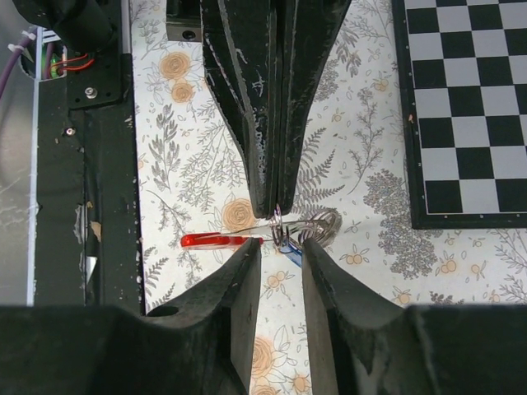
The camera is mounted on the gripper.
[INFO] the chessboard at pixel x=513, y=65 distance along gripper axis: 11.3 in
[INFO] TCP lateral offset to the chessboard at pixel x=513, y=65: 10.1 in right
